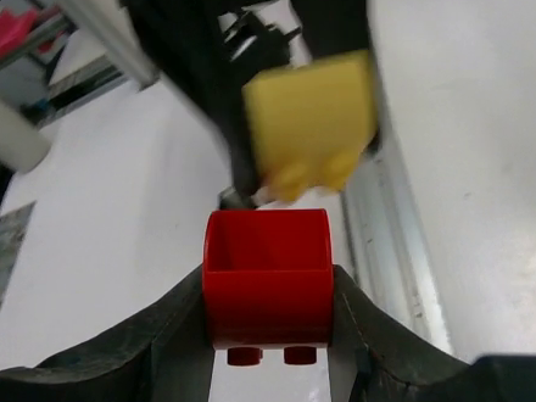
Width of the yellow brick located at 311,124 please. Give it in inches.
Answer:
About 1.4 in.
